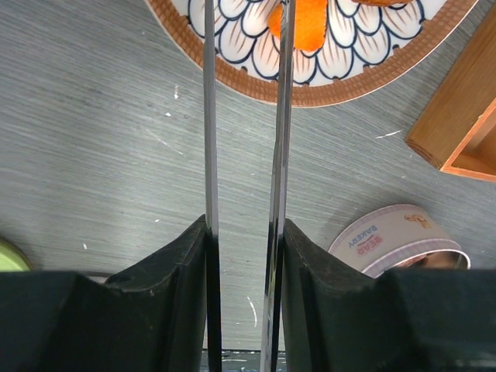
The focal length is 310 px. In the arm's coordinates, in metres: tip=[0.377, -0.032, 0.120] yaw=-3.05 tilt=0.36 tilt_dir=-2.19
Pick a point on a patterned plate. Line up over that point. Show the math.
Patterned plate: at (232, 66)
Spot straight below the gripper: (212, 133)
Gap right in the picture: about 0.009 m
Gap up in the picture: about 0.055 m
Picture right, in the arm's axes = (cos(yaw), sin(yaw)) = (cos(-3.05), sin(-3.05)) = (-0.996, -0.091)
Picture up, in the arm's axes = (-sin(yaw), cos(yaw)) = (0.091, -0.996)
Move = gap right * picture right + gap up * picture up = 0.009 * (-0.996, -0.091) + 0.055 * (0.091, -0.996) = (-0.004, -0.056) m
Target = tip + move = (0.377, -0.032) + (-0.004, -0.056) = (0.373, -0.088) m
Length of the move = sqrt((-0.004)^2 + (-0.056)^2) = 0.056 m
Lined up to begin with (within 0.02 m)? 0.056 >= 0.02, so no
